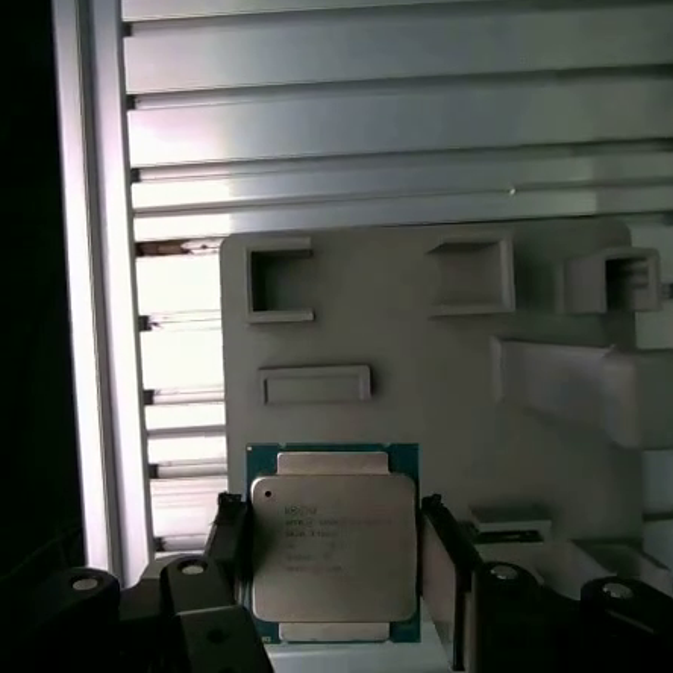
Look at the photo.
- With the gripper opened to 19 mm, will the small square grey-topped cpu fit between the fingers? Write 1 for yes and 0 for no.
- 0
